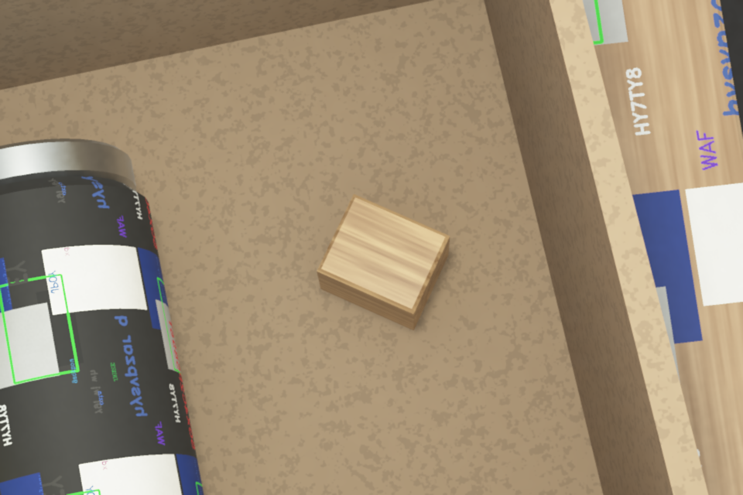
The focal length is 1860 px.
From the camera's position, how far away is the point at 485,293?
2.431 ft

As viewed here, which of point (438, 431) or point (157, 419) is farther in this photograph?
point (438, 431)

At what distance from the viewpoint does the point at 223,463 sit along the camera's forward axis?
2.385 feet

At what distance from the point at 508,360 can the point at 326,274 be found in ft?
0.271

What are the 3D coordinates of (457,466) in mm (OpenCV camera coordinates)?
(33, 85, 725)

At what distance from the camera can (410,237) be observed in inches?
28.02

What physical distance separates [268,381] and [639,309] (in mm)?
209

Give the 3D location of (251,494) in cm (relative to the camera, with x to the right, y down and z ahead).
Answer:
(-4.7, 9.6, 72.4)

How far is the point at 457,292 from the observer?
29.18 inches

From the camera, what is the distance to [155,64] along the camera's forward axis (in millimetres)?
767

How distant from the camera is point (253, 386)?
734 millimetres

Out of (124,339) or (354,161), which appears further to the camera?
(354,161)

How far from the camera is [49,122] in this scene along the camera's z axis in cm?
76.2

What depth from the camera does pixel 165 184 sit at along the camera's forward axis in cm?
75.5

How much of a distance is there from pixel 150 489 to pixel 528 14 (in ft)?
0.693

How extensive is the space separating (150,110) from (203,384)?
11.6cm

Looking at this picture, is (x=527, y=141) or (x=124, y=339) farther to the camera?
(x=527, y=141)
